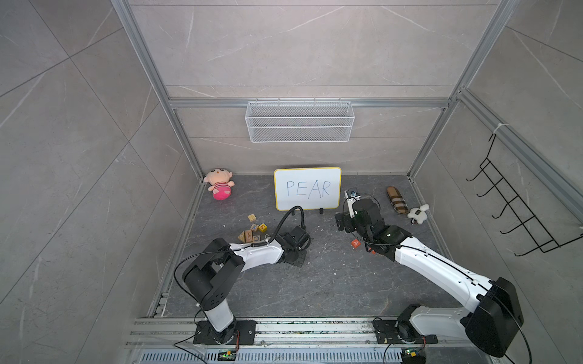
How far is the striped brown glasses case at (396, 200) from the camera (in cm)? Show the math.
Physical size: about 16.7 cm
Edges: (388, 186), (405, 214)
Size in pixels = sqrt((405 - 388)^2 + (214 - 186)^2) = 33 px
Focal length: about 220 px
Depth = focal length * physical size / size in pixels = 220 * 16.7 / 33 = 111.3 cm
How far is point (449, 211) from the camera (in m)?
0.994
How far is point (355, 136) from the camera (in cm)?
108.1
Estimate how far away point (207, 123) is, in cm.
102.7
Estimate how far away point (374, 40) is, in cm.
77.5
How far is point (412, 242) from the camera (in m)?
0.544
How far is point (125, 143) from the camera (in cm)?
73.0
